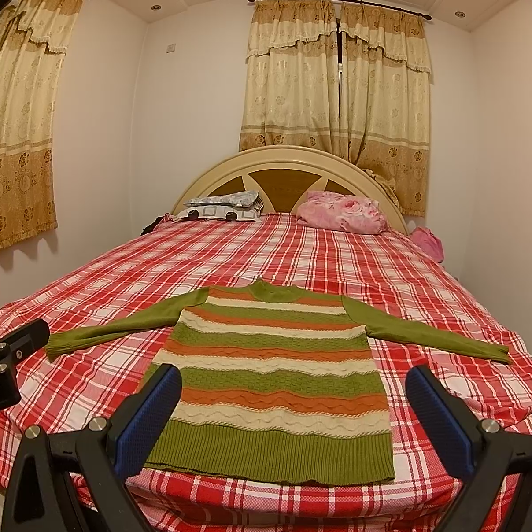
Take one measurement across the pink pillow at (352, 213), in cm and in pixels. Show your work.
Physical size ≈ 57.0 cm
Edges: (298, 206), (385, 218)
Apparent size = √((385 - 298)² + (218 - 206)²) = 88 px
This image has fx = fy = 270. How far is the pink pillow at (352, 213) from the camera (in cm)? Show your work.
Distance from the camera = focal length · physical size / apparent size = 270 · 57.0 / 88 = 174.9 cm
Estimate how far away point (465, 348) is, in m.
0.501
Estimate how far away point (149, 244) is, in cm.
117.2
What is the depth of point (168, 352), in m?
0.463
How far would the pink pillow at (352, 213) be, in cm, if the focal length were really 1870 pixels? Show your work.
Distance from the camera = focal length · physical size / apparent size = 1870 · 57.0 / 88 = 1211.2 cm
